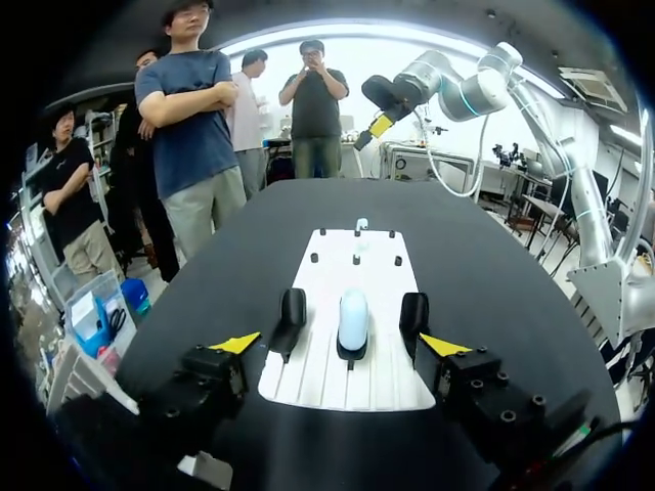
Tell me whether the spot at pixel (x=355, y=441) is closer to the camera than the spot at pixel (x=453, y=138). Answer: yes
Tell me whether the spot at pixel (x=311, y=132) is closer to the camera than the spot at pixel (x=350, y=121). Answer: yes
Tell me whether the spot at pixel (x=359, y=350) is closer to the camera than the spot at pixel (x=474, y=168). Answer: yes
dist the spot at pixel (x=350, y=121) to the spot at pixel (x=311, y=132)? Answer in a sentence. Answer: Going straight from the spot at pixel (x=350, y=121) to the spot at pixel (x=311, y=132) covers 1.52 meters.
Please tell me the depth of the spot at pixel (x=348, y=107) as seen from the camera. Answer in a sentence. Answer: The estimated depth of the spot at pixel (x=348, y=107) from the camera is 2.48 meters.
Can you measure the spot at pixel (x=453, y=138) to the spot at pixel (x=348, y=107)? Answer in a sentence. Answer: A string stretched from the spot at pixel (x=453, y=138) to the spot at pixel (x=348, y=107) would measure 1.51 meters.
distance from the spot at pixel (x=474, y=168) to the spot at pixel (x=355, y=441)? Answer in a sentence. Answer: distance from the spot at pixel (x=474, y=168) to the spot at pixel (x=355, y=441) is roughly 2.76 meters
